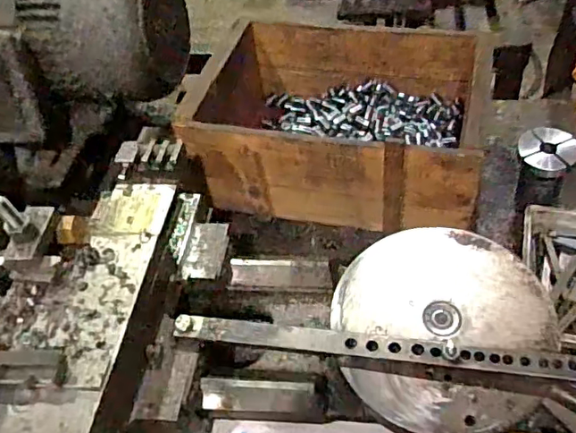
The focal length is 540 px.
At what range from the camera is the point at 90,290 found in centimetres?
47.0

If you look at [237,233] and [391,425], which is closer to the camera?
[391,425]

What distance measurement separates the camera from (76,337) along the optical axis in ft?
1.449

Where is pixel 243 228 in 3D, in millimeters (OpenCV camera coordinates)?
(-57, 15, 730)

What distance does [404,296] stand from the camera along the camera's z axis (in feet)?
1.573

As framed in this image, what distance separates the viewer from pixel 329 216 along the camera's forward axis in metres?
0.710

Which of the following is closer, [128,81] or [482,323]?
[482,323]

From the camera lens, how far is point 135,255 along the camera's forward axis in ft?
1.585

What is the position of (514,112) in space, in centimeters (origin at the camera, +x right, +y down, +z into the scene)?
(35.5, -16.2, 81.4)

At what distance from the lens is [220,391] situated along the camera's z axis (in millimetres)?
474

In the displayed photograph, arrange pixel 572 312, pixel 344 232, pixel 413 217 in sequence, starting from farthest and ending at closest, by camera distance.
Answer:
1. pixel 344 232
2. pixel 413 217
3. pixel 572 312

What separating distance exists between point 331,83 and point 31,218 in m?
0.478

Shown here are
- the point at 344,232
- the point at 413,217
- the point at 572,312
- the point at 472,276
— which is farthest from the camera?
the point at 344,232

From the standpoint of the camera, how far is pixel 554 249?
629mm

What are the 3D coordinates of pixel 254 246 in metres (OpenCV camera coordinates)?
(-0.043, 0.039, 0.729)

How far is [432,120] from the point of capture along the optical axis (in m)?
0.753

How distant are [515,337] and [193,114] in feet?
1.396

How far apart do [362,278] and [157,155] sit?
0.256m

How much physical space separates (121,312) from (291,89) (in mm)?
486

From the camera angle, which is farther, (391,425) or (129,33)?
(129,33)

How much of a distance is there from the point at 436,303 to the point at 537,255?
0.239m

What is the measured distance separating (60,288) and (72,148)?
33.2 centimetres

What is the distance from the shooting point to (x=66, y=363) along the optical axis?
1.398ft
